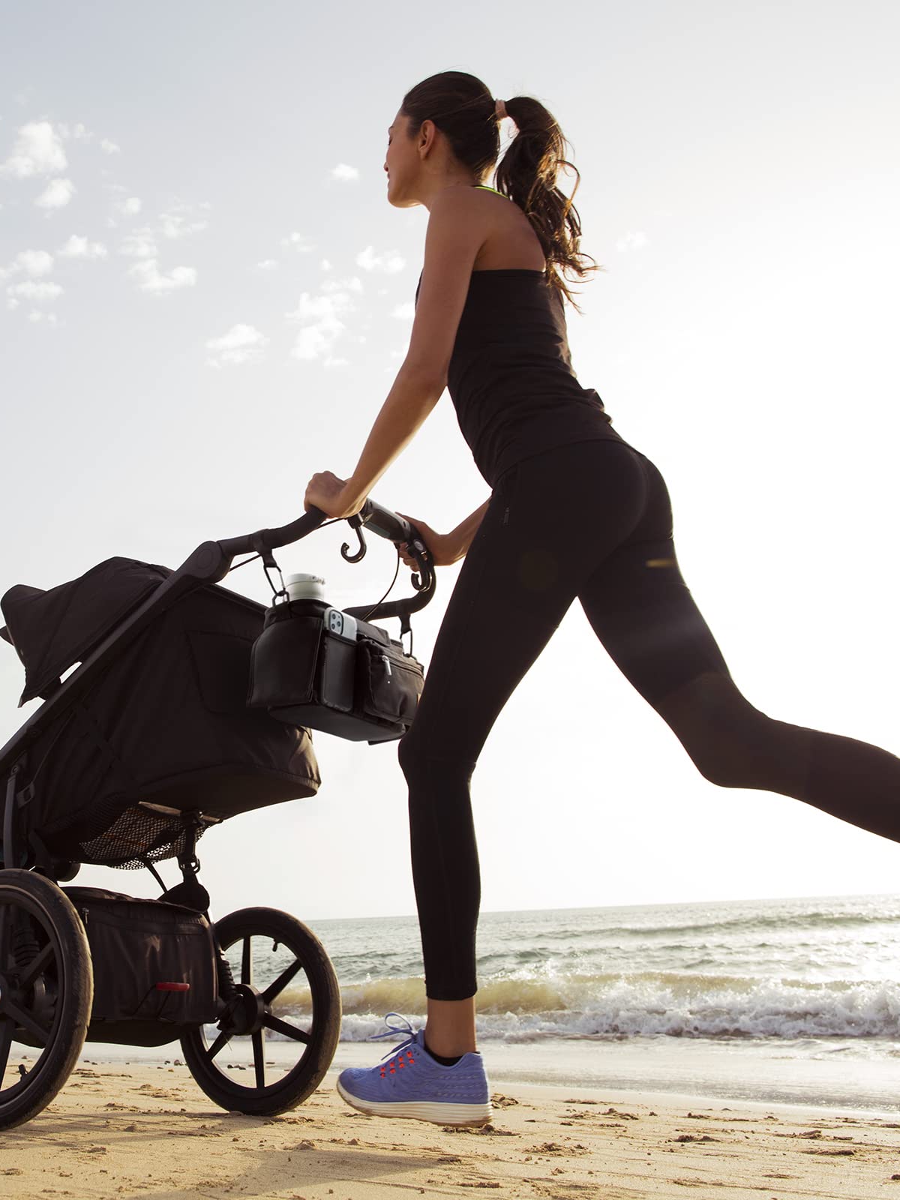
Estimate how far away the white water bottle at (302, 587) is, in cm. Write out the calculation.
Edge pixels: (285, 587), (324, 587)
Actual span ≈ 8.3 cm
Span in pixels = 324 - 285 = 39 px
Focal length ≈ 1100 px
Depth = focal length * actual span / span in pixels = 1100 * 8.3 / 39 = 234.1 cm
